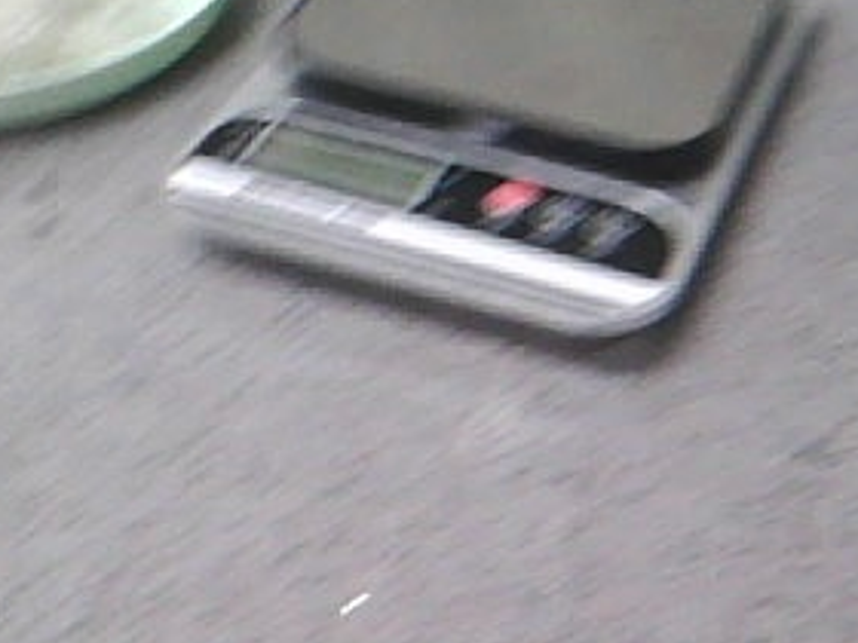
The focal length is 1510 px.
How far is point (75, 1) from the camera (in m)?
0.47
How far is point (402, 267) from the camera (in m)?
0.40
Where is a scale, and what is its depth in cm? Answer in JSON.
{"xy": [507, 111], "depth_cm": 41.9}
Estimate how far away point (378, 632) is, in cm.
33.3
